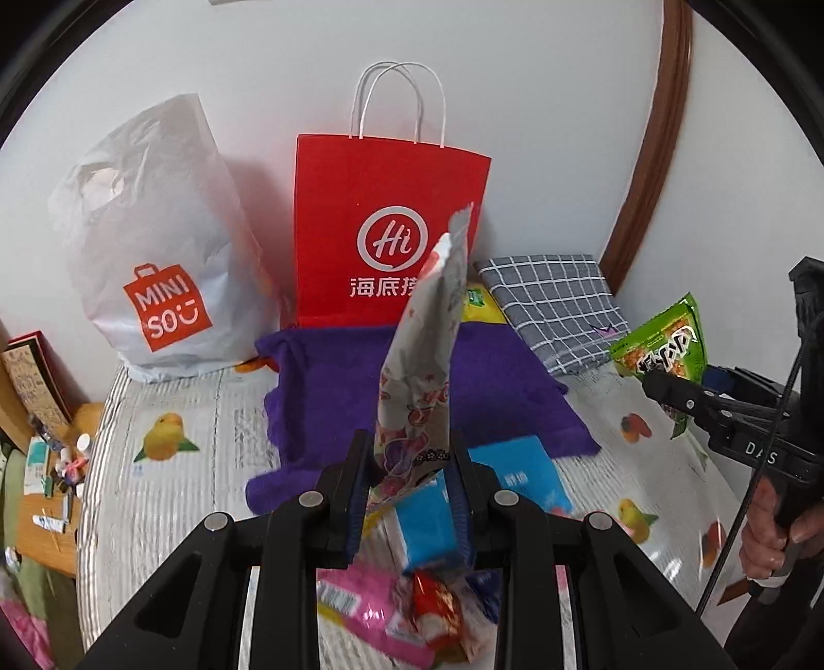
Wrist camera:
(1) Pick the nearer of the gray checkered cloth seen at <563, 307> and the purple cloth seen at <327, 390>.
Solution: The purple cloth
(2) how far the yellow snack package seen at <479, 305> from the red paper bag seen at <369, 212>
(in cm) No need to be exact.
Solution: 24 cm
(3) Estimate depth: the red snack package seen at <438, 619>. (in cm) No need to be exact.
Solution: 16 cm
